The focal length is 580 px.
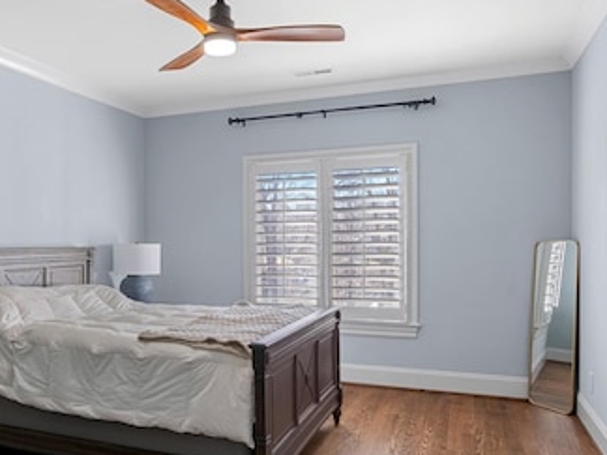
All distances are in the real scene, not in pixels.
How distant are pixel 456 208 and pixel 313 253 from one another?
4.08ft

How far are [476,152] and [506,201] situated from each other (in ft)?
1.49

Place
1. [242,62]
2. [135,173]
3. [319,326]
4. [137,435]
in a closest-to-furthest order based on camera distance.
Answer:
[137,435] < [319,326] < [242,62] < [135,173]

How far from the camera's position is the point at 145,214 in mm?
5920

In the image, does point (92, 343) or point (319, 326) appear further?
point (319, 326)

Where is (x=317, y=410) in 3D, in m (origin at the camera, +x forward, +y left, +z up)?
(3.62, -0.06, -1.10)

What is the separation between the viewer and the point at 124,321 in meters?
3.57

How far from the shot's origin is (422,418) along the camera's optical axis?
4395 mm

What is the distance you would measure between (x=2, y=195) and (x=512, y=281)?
402 cm

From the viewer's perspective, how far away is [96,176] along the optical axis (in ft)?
16.7

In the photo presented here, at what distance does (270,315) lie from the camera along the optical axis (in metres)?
3.68

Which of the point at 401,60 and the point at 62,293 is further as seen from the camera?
the point at 401,60

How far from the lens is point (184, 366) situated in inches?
109

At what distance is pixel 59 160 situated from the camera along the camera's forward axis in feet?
15.1

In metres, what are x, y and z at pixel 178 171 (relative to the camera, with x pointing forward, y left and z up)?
(5.84, 1.28, 0.58)

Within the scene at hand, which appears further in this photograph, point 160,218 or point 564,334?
point 160,218

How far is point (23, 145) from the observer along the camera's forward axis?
4184mm

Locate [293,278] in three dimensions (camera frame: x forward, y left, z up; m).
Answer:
(5.50, 0.12, -0.47)

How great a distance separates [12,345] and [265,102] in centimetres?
341

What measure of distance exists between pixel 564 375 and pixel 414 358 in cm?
107

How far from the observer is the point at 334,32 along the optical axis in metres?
3.05

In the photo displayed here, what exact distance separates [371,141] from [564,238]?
166 centimetres

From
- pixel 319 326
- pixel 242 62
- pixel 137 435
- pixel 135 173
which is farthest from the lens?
pixel 135 173
